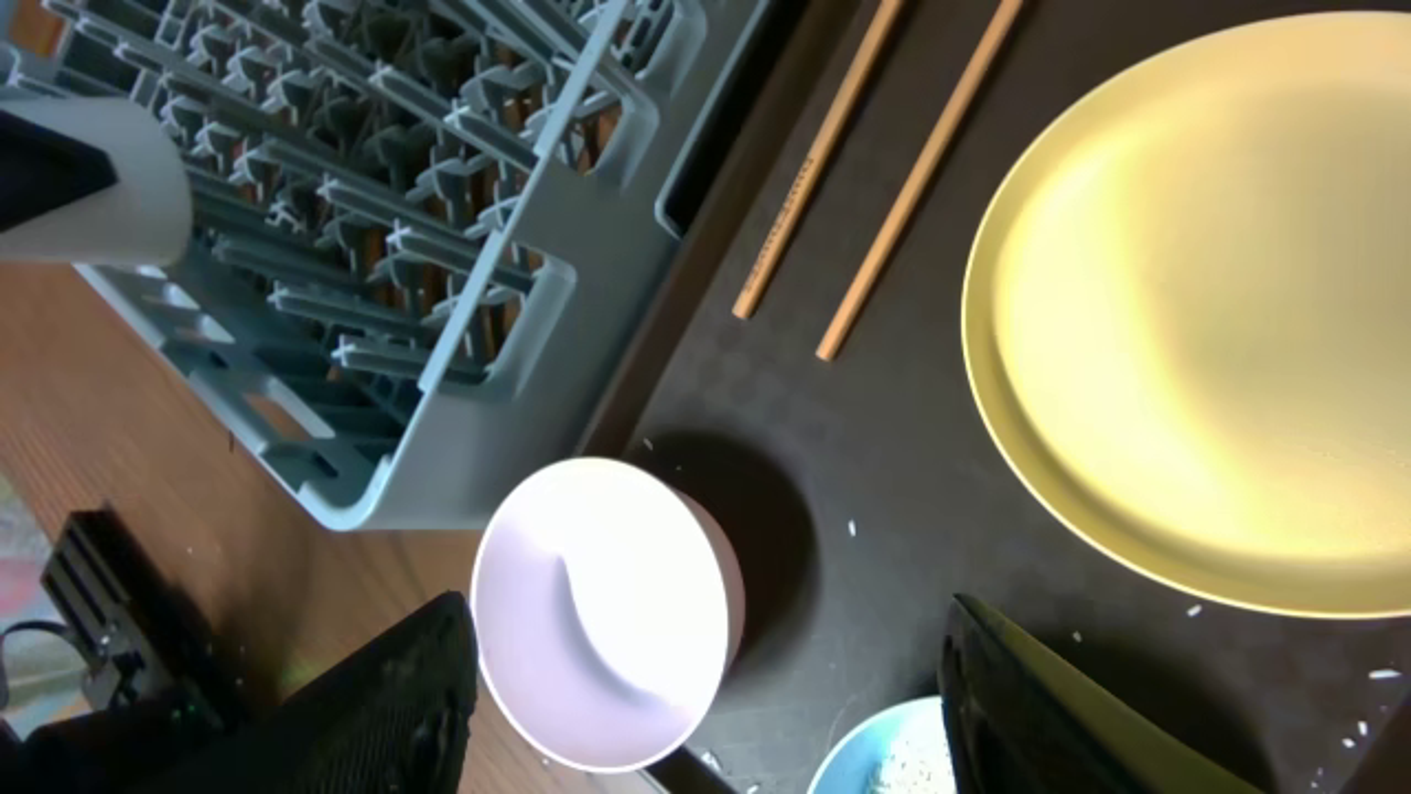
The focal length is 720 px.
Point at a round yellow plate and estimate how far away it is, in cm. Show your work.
Position in the image: (1187, 320)
Edges: (1187, 45), (1187, 589)
Apparent size = 589 - 45 = 544 px
Physical size ~ 17.9 cm
Distance = focal length * physical size / apparent size = 720 * 17.9 / 544 = 23.7 cm
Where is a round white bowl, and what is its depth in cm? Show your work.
Position in the image: (605, 583)
Edges: (534, 743), (664, 483)
Apparent size = sqrt((664 - 534)**2 + (743 - 483)**2) = 291 px
Physical size ~ 12.3 cm
Distance = focal length * physical size / apparent size = 720 * 12.3 / 291 = 30.4 cm
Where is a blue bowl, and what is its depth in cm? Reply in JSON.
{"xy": [860, 753], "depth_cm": 24.9}
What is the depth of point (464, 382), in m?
0.28
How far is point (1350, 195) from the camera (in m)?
0.22
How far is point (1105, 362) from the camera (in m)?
0.25
